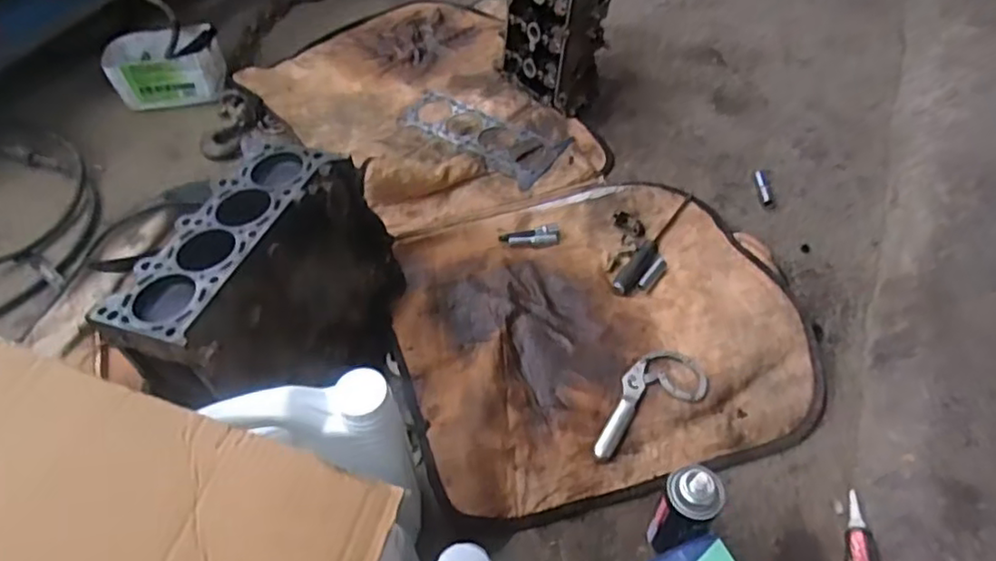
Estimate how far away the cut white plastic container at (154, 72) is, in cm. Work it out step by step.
Edge pixels: (104, 74), (225, 60)
Physical span ≈ 24.2 cm
Span in the image = √((225 - 104)² + (74 - 60)²) = 122 px
Focal length ≈ 650 px
Depth = focal length · physical span / span in the image = 650 · 24.2 / 122 = 128.9 cm
